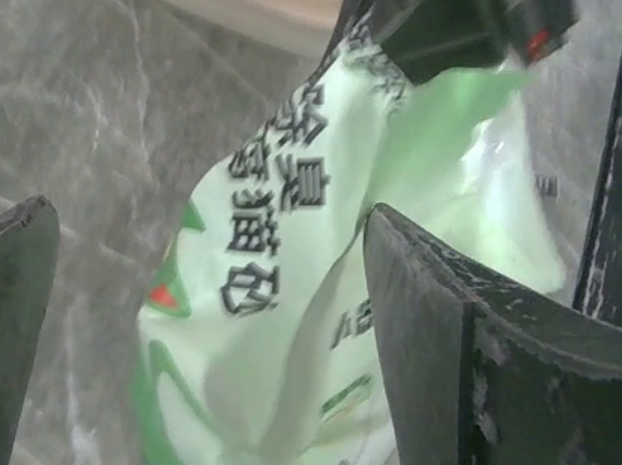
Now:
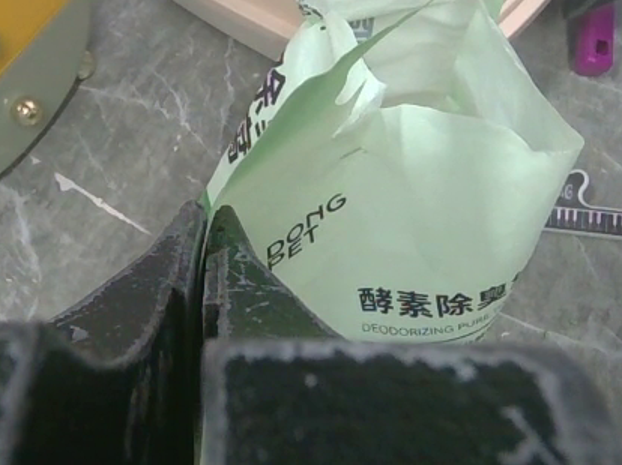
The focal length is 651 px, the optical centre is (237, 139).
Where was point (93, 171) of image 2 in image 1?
[7, 176]
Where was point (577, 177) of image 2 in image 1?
hidden
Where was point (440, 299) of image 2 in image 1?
hidden
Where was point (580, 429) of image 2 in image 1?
on the gripper
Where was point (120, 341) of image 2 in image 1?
on the gripper
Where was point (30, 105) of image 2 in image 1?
out of view
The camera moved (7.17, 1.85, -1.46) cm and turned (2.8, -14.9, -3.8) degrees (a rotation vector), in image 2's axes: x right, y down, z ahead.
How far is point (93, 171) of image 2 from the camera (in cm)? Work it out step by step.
Match in image 1: (7, 176)
Lens distortion: small
Corrected for the turn = (7, 176) rotated by (-2.8, 14.9, 3.8) degrees = (182, 196)
Shift in x = 182 - 93 = 89 px
Pixels from centre = 182 - 237 = -55 px
Depth = (focal length * move right - pixels from centre * move ahead) / shift = (651 * 7.17 - (-55) * (-1.46)) / 89 = (4667.67 - 80.3) / 89 = 4587.37 / 89 = 51.5 cm
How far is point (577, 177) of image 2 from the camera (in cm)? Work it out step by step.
Match in image 1: hidden, so can't triangulate
Estimated depth ~ 44.9 cm
